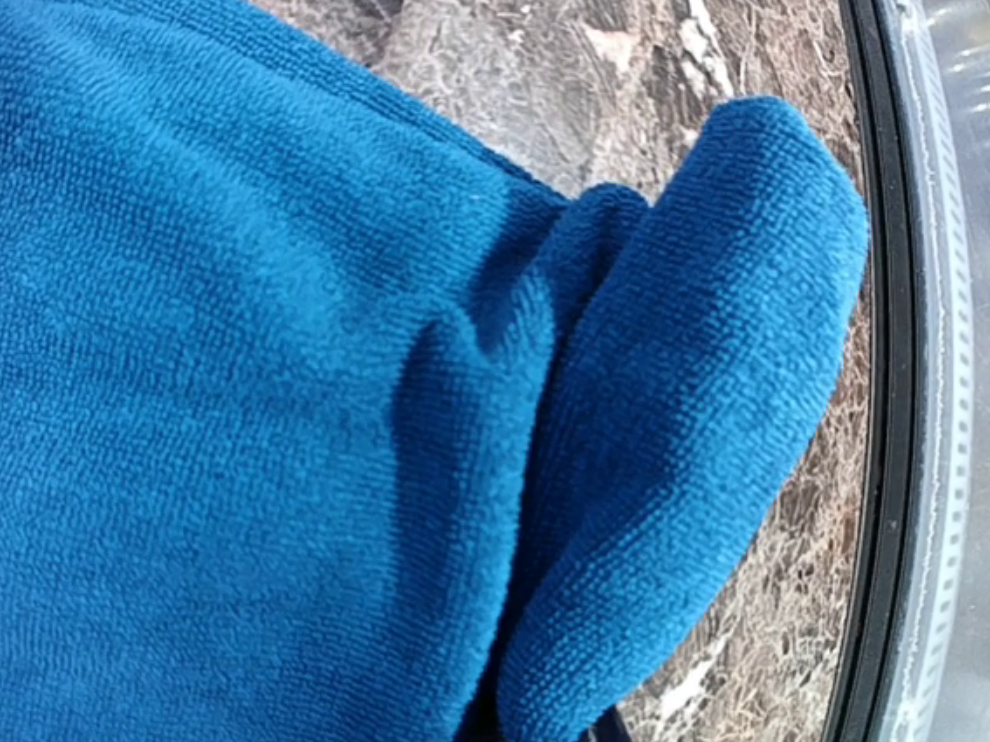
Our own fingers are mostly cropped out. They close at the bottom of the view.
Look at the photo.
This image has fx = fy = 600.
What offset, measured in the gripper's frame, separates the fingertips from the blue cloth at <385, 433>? left 2.3 centimeters, up 4.9 centimeters and forward 0.9 centimeters
